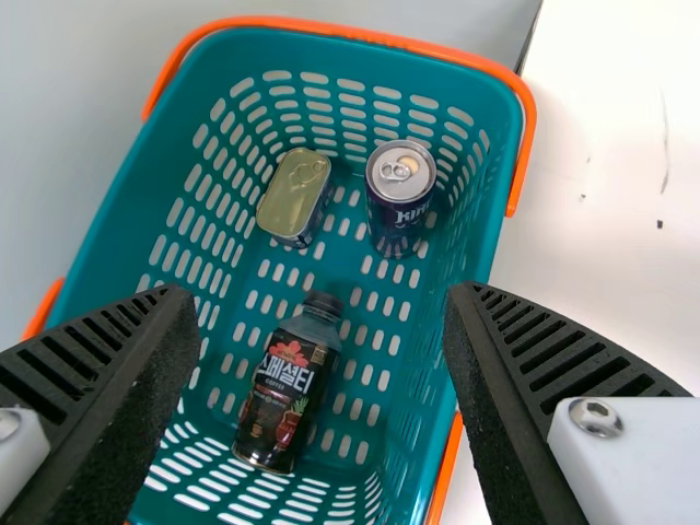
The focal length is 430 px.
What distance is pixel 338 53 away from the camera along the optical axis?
0.358 meters

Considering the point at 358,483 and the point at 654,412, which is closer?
the point at 654,412

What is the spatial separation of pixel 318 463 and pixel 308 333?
13.6cm

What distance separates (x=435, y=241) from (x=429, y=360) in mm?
193

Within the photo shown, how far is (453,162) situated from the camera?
41.5 cm

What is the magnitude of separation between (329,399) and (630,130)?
1.198 ft

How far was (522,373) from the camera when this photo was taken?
8.6 centimetres

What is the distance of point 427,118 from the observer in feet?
1.270

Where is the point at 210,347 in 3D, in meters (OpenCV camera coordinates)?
(-0.149, 0.097, 0.453)

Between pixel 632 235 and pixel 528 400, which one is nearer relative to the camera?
pixel 528 400

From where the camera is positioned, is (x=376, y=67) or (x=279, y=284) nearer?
(x=376, y=67)

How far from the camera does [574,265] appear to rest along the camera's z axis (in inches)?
12.50

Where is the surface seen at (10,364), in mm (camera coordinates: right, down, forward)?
(-64, 20, 80)

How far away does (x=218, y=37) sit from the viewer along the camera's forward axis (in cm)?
34.3

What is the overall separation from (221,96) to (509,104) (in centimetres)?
24.1

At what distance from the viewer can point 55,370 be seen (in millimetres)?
80

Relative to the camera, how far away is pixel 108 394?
3.03 inches
